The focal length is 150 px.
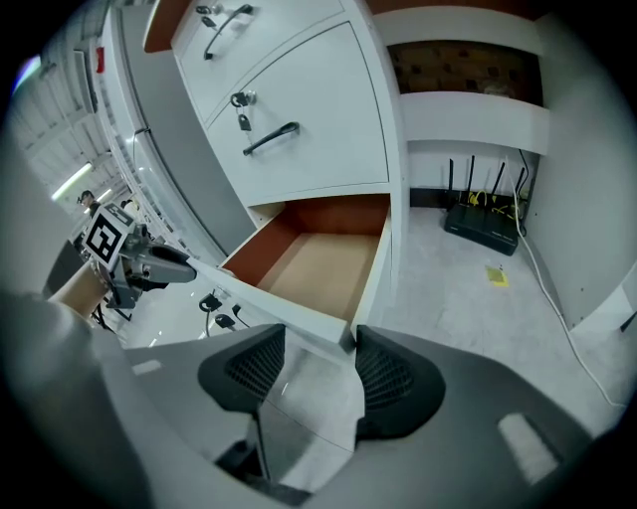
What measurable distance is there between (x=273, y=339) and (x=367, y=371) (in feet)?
0.196

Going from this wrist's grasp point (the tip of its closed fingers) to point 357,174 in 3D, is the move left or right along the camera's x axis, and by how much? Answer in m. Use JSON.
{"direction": "right", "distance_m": 0.052}

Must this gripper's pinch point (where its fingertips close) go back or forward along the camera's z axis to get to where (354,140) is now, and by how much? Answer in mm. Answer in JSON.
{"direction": "forward", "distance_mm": 31}

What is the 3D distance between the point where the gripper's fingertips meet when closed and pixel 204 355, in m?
0.075

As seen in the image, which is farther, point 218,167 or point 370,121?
point 218,167

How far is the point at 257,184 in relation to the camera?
0.254m

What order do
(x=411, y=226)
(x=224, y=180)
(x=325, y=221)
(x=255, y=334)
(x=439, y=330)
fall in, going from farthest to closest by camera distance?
(x=224, y=180) → (x=411, y=226) → (x=325, y=221) → (x=439, y=330) → (x=255, y=334)

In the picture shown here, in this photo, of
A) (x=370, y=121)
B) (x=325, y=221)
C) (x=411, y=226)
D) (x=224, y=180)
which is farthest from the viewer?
(x=224, y=180)

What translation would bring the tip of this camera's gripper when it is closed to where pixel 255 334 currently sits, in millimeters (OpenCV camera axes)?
(-29, -6, -32)

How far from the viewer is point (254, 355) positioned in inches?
2.45

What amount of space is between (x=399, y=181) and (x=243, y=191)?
29.3 centimetres

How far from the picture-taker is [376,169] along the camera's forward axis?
0.150 metres

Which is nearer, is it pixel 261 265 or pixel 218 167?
pixel 261 265

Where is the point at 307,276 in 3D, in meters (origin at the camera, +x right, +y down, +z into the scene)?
(-0.027, 0.055, 0.323)

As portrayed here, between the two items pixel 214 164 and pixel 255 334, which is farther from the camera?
pixel 214 164

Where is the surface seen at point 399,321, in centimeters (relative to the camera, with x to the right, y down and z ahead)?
(17.7, 15.5, 29.2)

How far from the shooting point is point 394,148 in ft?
0.410

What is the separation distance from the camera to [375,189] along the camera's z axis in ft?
0.544

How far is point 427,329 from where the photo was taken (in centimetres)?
25.7

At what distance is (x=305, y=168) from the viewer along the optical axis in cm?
19.0

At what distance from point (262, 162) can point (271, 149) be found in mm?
32

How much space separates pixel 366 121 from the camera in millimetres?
118

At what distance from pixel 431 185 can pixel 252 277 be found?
698mm

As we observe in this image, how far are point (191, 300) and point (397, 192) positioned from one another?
0.860 meters

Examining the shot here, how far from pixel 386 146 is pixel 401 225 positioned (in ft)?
0.326

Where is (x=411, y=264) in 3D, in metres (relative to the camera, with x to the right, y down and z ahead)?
(0.260, 0.038, 0.386)

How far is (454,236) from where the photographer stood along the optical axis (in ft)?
1.307
